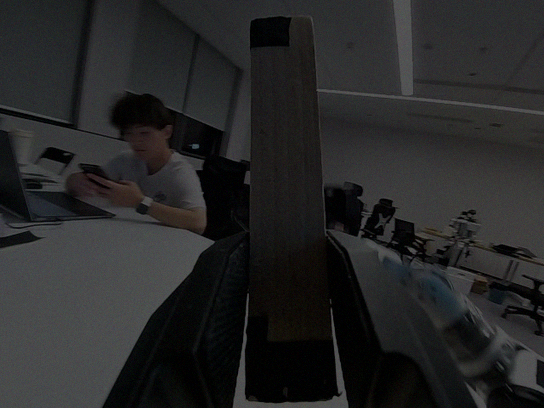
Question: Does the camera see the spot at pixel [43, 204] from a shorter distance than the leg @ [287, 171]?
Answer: No

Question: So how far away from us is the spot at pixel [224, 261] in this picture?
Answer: 2.9 inches

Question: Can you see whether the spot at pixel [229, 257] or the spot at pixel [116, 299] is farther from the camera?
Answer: The spot at pixel [116, 299]

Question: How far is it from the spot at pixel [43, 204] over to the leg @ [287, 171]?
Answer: 41.4 inches

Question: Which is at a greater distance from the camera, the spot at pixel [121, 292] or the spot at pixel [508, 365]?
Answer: The spot at pixel [121, 292]

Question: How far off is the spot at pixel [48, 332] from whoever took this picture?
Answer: 14.4 inches

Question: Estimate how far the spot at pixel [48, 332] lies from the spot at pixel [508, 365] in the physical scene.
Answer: 22.6 inches

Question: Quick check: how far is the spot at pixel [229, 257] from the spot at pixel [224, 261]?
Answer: 0.1 inches

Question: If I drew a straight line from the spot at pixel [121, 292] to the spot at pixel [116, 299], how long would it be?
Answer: 1.2 inches

